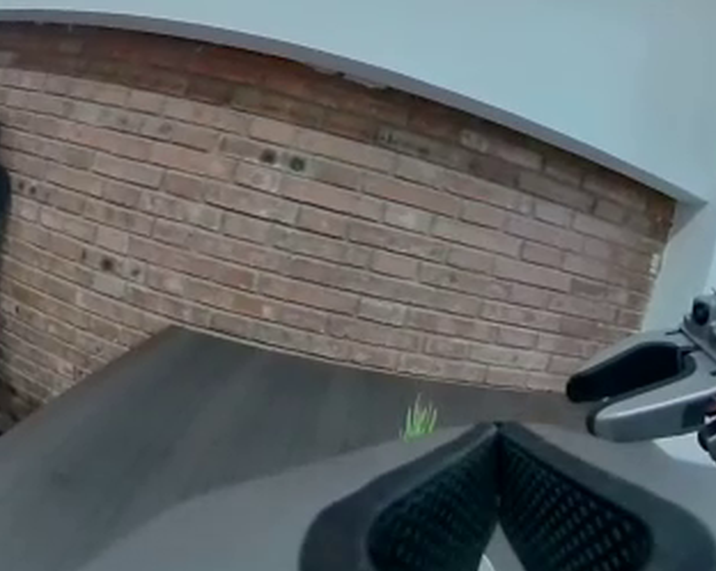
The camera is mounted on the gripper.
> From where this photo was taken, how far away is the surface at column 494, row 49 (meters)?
0.602
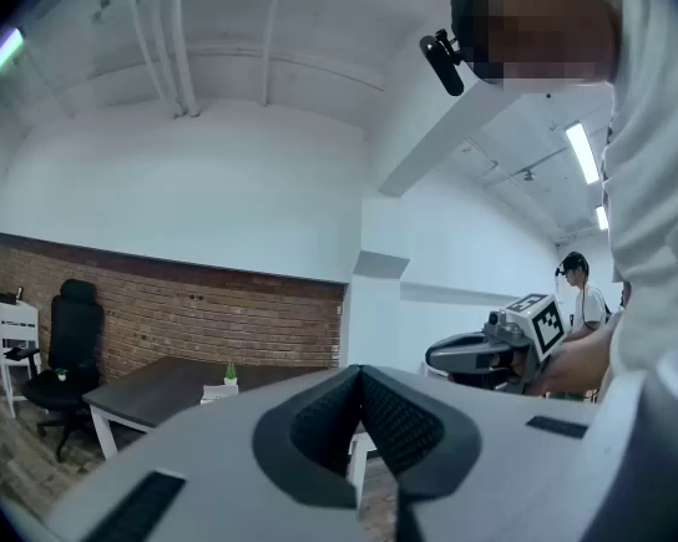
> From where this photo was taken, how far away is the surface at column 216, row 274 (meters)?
1.283
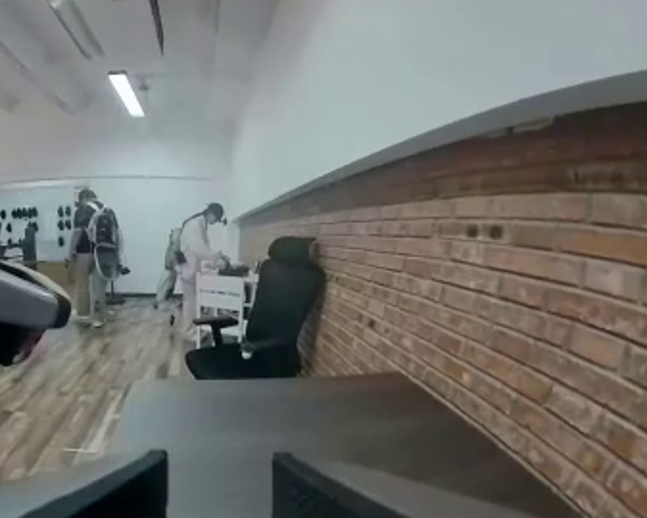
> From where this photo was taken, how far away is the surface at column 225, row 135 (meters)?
4.688
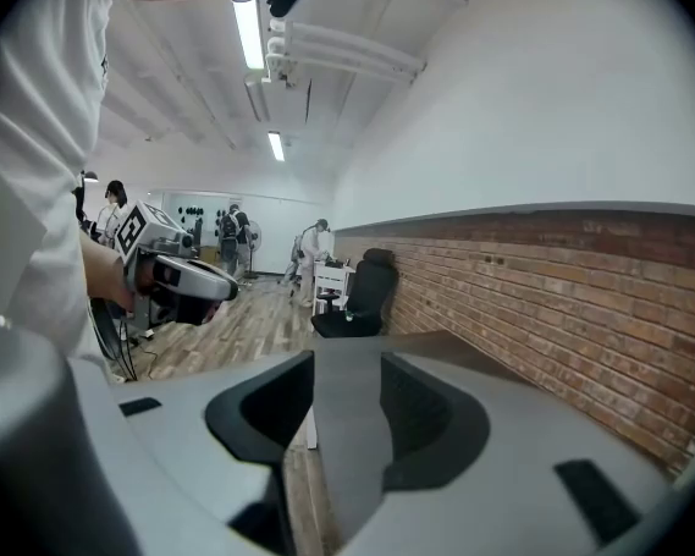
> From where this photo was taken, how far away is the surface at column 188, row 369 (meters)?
1.255
